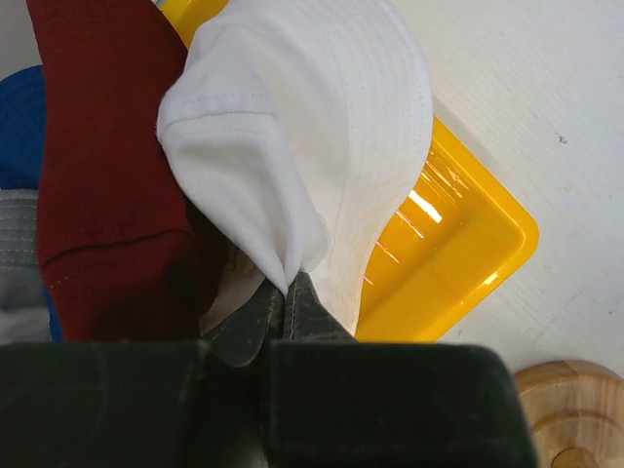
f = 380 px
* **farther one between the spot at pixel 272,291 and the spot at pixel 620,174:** the spot at pixel 620,174
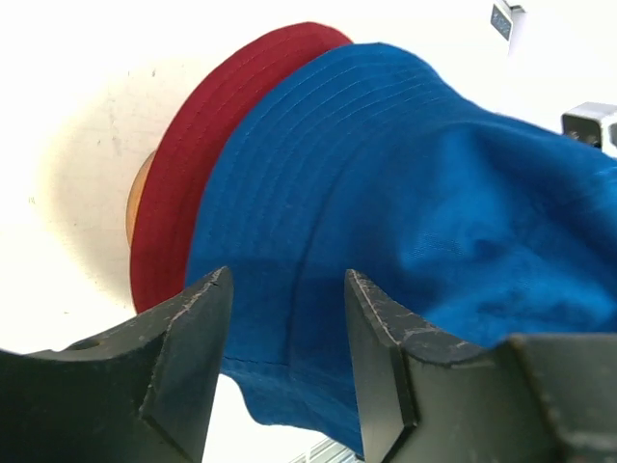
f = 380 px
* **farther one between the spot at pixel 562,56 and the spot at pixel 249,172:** the spot at pixel 562,56
